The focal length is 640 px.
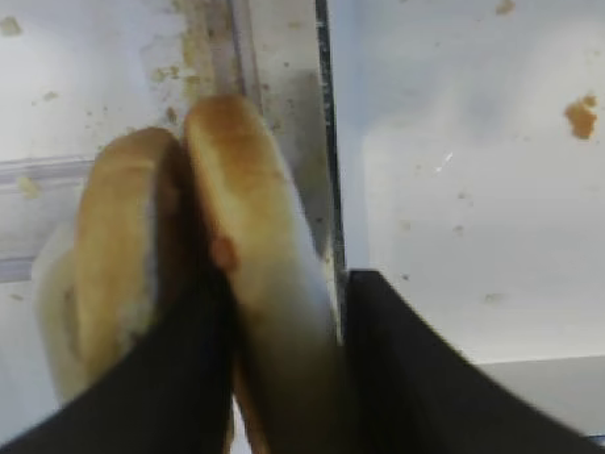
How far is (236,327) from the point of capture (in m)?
0.107

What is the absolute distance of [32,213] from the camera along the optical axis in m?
0.189

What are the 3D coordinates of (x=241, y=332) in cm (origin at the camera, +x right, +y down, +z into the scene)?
(-1.0, 1.7, 10.5)

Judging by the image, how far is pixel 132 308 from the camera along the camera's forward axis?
0.350 feet

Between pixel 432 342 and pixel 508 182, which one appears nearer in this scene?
pixel 432 342

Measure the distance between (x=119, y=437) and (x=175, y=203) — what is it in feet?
0.183

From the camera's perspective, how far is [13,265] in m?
0.197

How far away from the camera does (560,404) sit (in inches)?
8.20

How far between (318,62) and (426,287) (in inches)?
3.06

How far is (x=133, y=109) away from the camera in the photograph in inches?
6.86

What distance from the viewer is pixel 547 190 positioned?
18.6cm

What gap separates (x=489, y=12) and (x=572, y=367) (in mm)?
118

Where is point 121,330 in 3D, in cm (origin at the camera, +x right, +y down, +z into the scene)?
(-2.9, 1.7, 10.6)

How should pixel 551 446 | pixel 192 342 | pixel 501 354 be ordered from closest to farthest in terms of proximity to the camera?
pixel 551 446, pixel 192 342, pixel 501 354

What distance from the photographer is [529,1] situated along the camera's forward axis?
0.161 m

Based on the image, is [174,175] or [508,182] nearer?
[174,175]

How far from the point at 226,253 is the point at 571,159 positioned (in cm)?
11.9

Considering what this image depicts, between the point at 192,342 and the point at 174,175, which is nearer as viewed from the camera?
the point at 192,342

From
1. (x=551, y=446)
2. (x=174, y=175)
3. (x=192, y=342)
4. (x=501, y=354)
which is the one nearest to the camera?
(x=551, y=446)

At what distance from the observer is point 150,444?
0.067m

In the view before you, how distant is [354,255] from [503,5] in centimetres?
8.1

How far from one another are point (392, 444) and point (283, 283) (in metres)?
0.029

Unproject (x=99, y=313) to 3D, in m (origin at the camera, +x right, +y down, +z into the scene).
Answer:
(-0.033, 0.014, 0.107)
